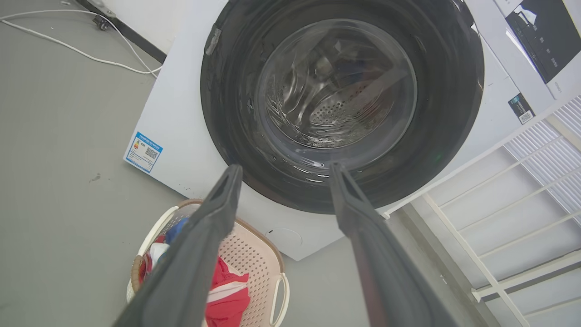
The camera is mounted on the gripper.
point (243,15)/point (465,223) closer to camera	Point (243,15)
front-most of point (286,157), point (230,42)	Point (230,42)
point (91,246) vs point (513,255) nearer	Point (91,246)
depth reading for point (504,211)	147.4 centimeters
